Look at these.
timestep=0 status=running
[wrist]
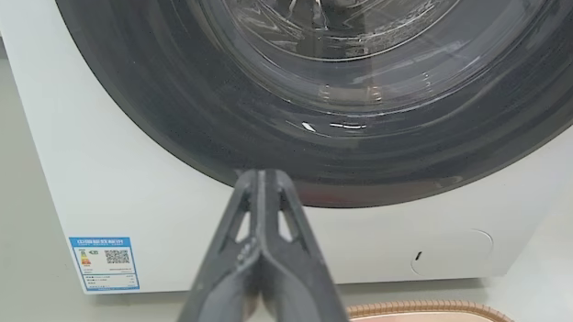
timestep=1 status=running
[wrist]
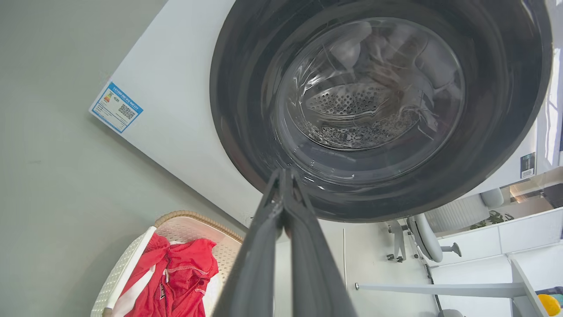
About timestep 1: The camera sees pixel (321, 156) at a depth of 451 mm.
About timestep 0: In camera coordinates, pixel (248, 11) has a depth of 399 mm.
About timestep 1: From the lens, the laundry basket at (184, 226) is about 445 mm away.
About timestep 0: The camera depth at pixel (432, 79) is 433 mm.
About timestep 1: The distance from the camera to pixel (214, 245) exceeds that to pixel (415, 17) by 224 mm.
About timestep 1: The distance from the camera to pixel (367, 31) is 295 mm.
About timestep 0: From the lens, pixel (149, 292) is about 583 mm away.
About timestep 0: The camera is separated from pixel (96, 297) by 566 mm.
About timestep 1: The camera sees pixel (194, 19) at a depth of 297 mm.
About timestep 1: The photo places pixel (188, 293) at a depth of 421 mm.
